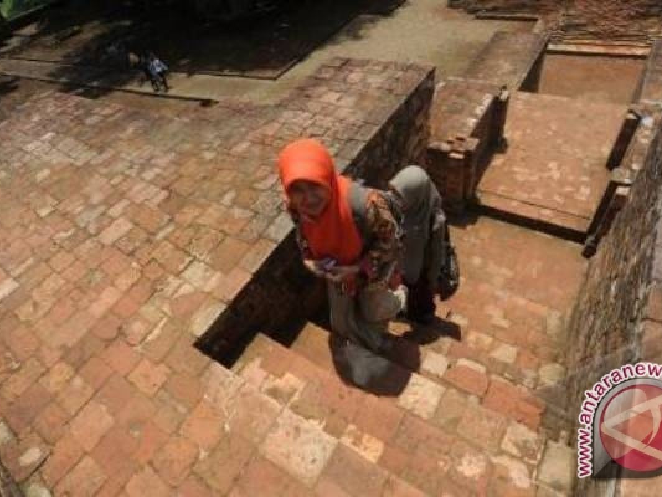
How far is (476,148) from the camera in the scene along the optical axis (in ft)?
19.5

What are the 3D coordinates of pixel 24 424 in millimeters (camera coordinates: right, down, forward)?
(-2222, 1277, 3121)

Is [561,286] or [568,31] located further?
[568,31]

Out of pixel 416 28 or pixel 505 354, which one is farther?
pixel 416 28

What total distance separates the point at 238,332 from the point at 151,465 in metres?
1.16

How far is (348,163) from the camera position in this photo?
430 cm

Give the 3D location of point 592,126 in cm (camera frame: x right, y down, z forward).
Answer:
(480, -224, 759)

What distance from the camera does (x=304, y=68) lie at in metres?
11.8

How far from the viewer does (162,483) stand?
2.66 m

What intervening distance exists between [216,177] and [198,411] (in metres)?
2.62

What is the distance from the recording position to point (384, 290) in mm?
3079

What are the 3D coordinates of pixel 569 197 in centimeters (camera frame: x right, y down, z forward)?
(365, -78, 634)

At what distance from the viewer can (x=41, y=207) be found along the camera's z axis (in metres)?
5.06

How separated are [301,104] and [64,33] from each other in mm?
16594

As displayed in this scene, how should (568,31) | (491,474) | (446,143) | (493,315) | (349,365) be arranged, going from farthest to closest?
(568,31) > (446,143) > (493,315) > (349,365) > (491,474)

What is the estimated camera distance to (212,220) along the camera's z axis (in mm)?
4216

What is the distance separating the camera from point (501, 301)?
4.78m

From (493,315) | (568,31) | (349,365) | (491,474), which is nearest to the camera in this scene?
(491,474)

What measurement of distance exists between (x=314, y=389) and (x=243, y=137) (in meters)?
3.26

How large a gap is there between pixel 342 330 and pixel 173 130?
386cm

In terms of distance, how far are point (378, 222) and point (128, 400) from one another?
2229 mm

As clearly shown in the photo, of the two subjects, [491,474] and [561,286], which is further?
[561,286]

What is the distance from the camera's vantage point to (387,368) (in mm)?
3371
